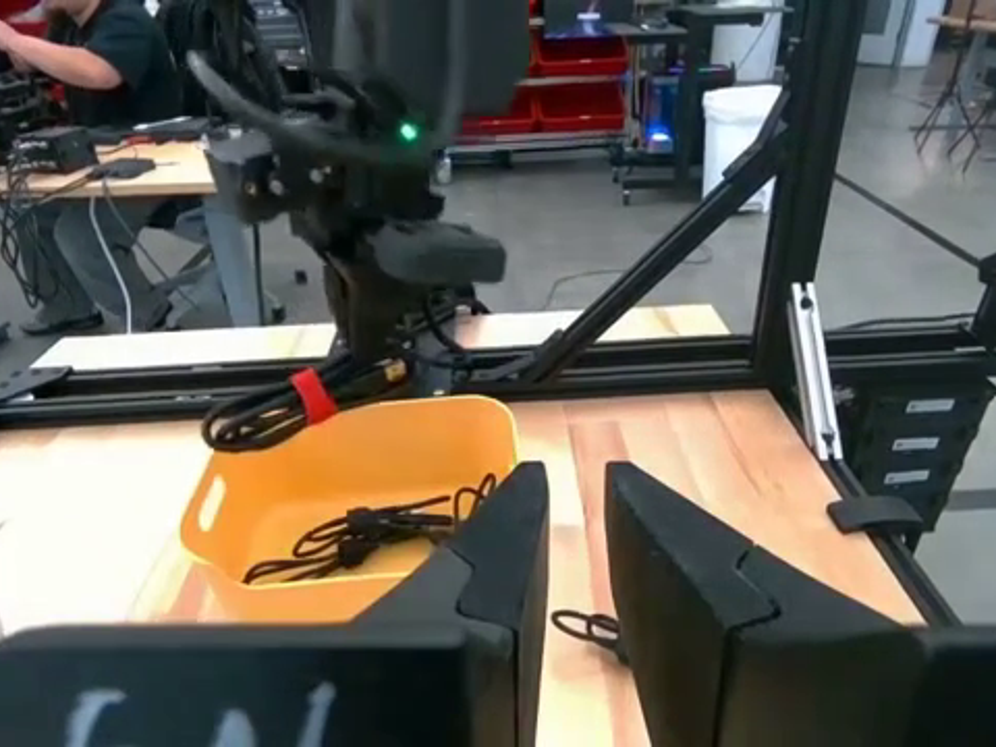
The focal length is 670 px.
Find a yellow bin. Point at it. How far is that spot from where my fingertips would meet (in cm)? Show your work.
Where the fingertips would meet: at (580, 498), depth: about 11.0 cm
Yellow bin: at (409, 449), depth: about 50.2 cm
Ahead = object depth - fingertip depth = 50.2 - 11.0 = 39.2 cm
Right of the fingertips: about -9.1 cm
Down from the fingertips: about 3.2 cm
Distance = sqrt(ahead^2 + right^2 + down^2) = sqrt(39.2^2 + (-9.1)^2 + 3.2^2) = 40.4 cm
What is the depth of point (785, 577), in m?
0.07
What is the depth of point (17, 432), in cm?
62.0
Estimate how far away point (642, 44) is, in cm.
395.3
